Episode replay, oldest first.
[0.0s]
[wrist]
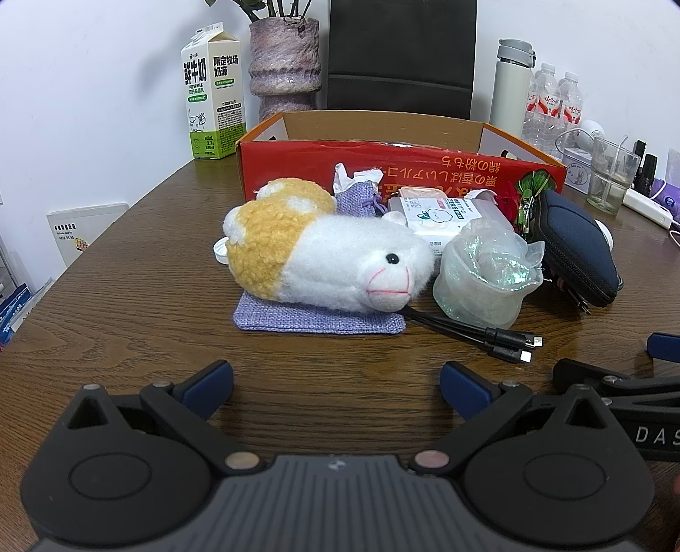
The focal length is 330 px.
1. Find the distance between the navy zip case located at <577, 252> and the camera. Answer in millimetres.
about 158 millimetres
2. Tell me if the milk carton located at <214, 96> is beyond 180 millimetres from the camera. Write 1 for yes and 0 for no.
1
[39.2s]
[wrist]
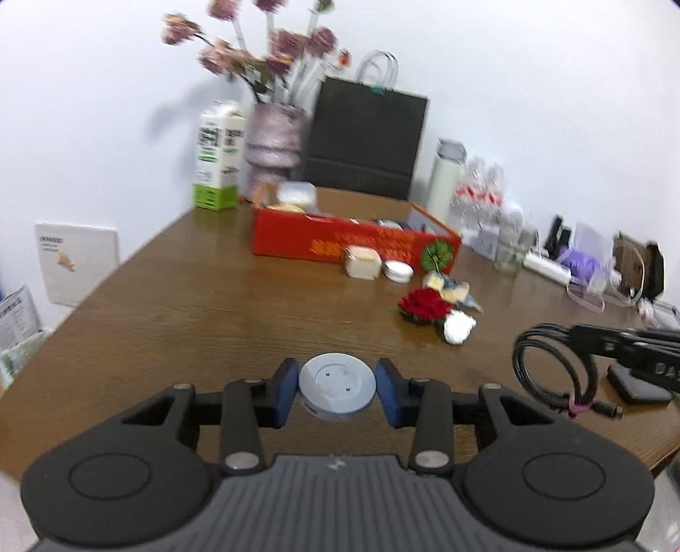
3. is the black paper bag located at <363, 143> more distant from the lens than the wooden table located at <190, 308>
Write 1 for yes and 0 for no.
1
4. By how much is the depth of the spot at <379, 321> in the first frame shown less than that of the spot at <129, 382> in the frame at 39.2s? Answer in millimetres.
28 millimetres
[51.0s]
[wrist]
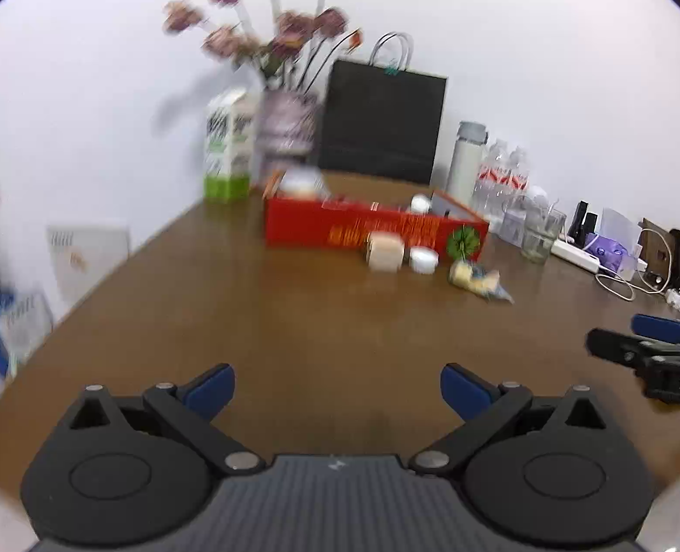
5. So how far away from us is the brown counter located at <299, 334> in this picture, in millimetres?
about 273 millimetres
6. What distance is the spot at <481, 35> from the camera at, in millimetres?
about 608 millimetres
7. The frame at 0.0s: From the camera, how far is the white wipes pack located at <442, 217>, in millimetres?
about 202 millimetres
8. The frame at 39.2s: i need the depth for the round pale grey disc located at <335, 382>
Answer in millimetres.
about 127 millimetres
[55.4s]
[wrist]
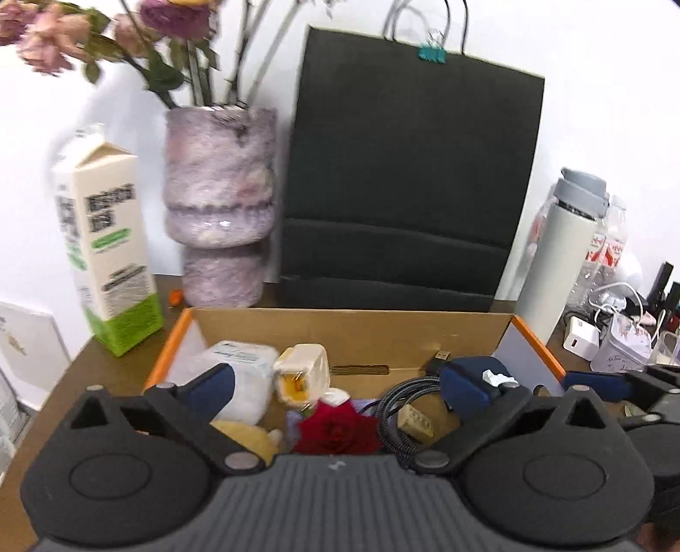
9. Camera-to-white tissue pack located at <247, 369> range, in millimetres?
about 241 millimetres
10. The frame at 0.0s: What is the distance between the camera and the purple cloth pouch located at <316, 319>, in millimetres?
about 179 millimetres
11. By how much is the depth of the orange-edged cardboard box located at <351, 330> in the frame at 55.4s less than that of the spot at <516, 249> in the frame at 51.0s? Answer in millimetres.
313 millimetres
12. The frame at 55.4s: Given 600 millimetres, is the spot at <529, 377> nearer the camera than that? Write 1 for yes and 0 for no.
1
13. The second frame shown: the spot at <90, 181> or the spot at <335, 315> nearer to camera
the spot at <335, 315>
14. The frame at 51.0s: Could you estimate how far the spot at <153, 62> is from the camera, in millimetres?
about 625 millimetres
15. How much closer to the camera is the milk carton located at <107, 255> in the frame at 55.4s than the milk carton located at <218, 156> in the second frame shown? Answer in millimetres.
339 millimetres
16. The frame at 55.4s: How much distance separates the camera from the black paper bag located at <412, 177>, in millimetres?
about 304 millimetres
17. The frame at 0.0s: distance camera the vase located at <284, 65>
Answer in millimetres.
about 453 millimetres
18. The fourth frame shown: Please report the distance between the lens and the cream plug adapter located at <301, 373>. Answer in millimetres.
about 238 millimetres
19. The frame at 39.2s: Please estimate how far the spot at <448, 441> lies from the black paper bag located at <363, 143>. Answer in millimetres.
about 714 millimetres
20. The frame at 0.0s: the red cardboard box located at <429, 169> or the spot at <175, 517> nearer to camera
the spot at <175, 517>
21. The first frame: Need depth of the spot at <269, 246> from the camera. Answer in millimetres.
about 161 millimetres
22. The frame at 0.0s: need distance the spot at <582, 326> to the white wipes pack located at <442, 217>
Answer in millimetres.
about 129 millimetres
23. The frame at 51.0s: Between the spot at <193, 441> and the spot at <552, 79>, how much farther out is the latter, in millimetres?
about 582 millimetres
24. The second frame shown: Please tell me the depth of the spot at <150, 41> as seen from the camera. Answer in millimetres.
about 607 millimetres
